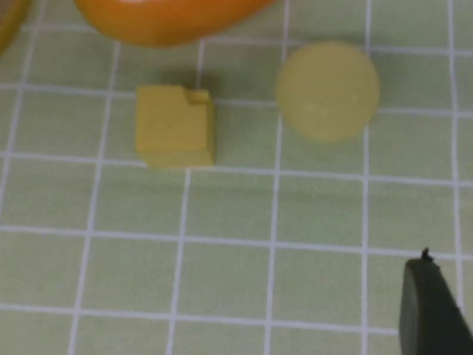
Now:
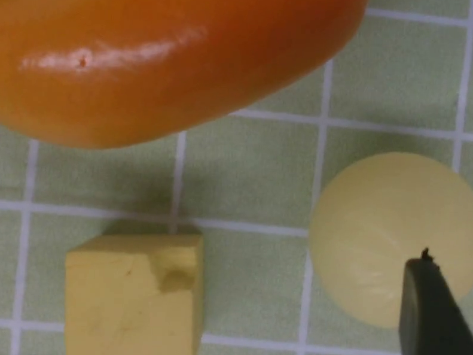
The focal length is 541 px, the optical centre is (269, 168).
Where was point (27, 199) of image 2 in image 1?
[110, 89]
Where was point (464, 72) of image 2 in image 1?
[368, 13]
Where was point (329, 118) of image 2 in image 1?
[288, 41]
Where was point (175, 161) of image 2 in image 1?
[197, 67]
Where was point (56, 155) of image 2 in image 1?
[128, 66]
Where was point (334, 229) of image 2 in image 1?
[287, 74]
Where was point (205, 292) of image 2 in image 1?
[215, 140]
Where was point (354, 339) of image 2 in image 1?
[310, 166]
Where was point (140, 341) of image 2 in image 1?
[177, 130]
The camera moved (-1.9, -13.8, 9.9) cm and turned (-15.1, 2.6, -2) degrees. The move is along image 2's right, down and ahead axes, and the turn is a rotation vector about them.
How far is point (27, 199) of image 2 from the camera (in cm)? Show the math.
Match in image 1: (110, 89)
Lens distortion: small
Corrected for the turn = (110, 89) rotated by (15.1, -2.6, 2) degrees = (75, -75)
Disparity in y = -75 − 199 = -274 px
Pixels from centre = -75 − 168 = -243 px
Depth = (focal length × move down − pixels from centre × move ahead) / disparity = (541 × (-13.8) − (-243) × 9.9) / (-274) = (-7465.8 − (-2405.7)) / (-274) = -5060.1 / (-274) = 18.5 cm
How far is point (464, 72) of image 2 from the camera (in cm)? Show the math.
Match in image 1: (368, 13)
Lens distortion: small
Corrected for the turn = (368, 13) rotated by (15.1, -2.6, 2) degrees = (362, -152)
Disparity in y = -152 − 72 = -224 px
Pixels from centre = -152 − 168 = -320 px
Depth = (focal length × move down − pixels from centre × move ahead) / disparity = (541 × (-13.8) − (-320) × 9.9) / (-224) = (-7465.8 − (-3168)) / (-224) = -4297.8 / (-224) = 19.2 cm
